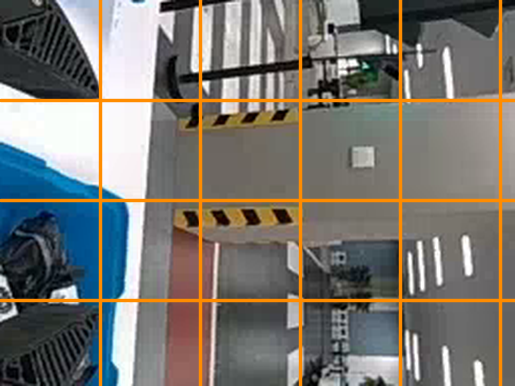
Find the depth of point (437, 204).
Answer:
2.35 metres
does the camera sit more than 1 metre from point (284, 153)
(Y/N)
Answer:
Y
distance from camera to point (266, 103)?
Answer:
5.59 metres
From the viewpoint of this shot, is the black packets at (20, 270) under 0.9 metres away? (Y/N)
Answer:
Y
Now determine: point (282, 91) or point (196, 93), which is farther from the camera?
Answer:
Point (282, 91)
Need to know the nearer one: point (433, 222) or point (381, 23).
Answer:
Point (381, 23)
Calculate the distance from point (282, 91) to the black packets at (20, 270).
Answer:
6.52 metres
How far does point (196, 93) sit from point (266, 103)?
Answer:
2.51 metres
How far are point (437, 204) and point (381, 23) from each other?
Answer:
0.98 metres
